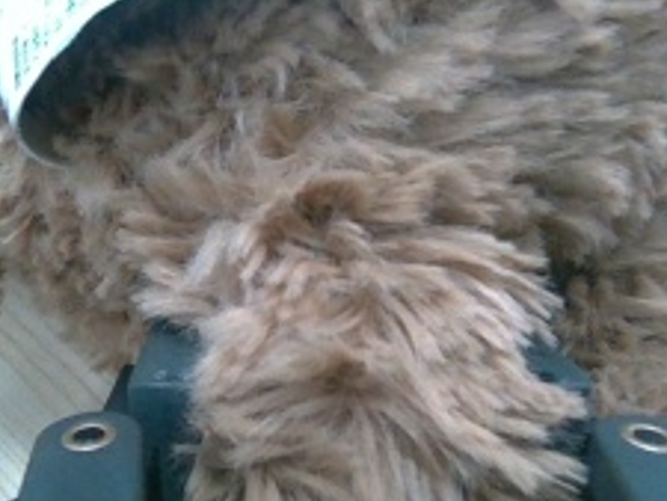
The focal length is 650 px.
<question>how about pixel 508,57, is it farther than 220 mm from the camera
Answer yes or no.</question>
<answer>no</answer>
<question>What distance is pixel 404,63 from the camera at? I need it in millimetres.</question>
<answer>about 87 mm</answer>
<question>Can you tell how far pixel 99,176 is from the camera? I need it in millimetres.</question>
<answer>about 90 mm</answer>
<question>Estimate the distance between the camera and pixel 579,173. I need it in millimetres.</question>
<answer>about 94 mm</answer>
